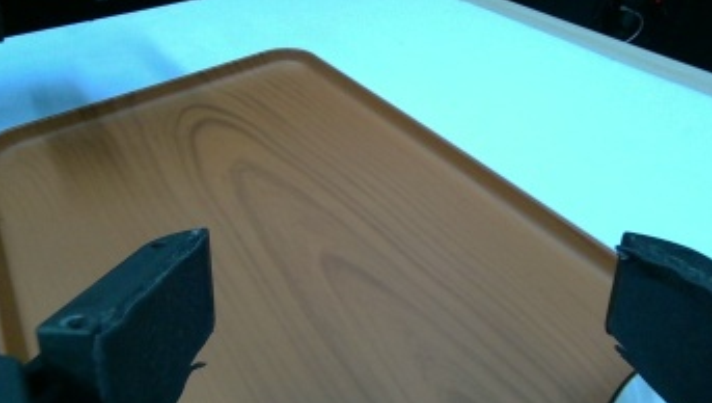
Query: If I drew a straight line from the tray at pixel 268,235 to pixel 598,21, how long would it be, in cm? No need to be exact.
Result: ~157cm
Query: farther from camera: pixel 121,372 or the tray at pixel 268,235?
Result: The tray at pixel 268,235
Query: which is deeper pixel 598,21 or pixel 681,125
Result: Pixel 598,21
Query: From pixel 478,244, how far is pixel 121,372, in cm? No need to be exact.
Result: ~22cm
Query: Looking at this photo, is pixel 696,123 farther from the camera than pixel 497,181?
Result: Yes
